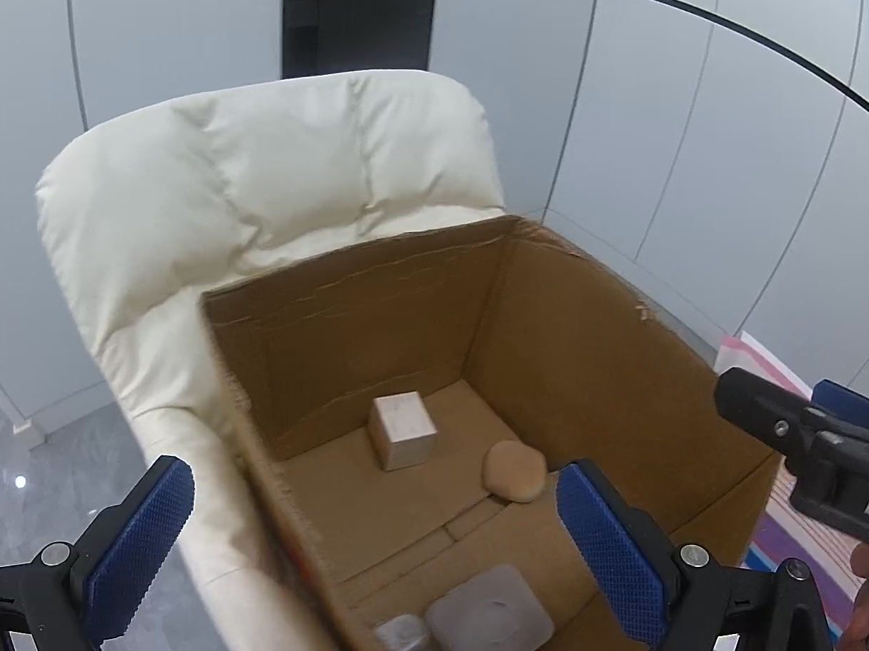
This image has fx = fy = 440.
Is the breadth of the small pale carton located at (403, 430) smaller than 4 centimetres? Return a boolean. False
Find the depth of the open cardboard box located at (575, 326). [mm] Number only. 339
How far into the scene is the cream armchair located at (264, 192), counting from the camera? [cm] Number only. 39.7
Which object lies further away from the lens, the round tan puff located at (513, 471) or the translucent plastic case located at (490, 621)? round tan puff
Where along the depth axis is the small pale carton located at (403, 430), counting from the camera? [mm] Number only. 378
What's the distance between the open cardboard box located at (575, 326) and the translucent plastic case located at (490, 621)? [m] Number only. 0.256
